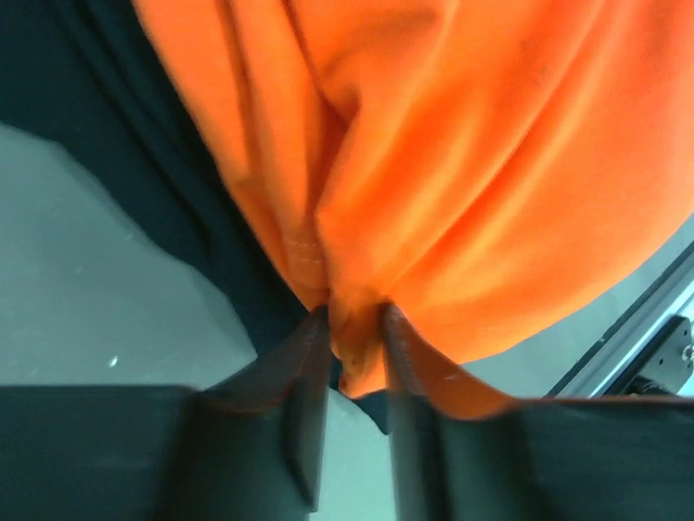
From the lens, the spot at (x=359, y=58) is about 10.5 centimeters away.
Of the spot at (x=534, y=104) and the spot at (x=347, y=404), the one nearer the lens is the spot at (x=534, y=104).
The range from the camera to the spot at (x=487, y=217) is 13.1 centimeters.
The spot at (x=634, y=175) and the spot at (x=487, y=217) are 6.0 centimeters apart.
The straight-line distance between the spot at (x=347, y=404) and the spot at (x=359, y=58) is 15.7 centimeters.
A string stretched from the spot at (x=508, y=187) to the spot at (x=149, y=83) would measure 10.6 centimeters.
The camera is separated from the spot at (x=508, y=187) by 13.0 centimeters.
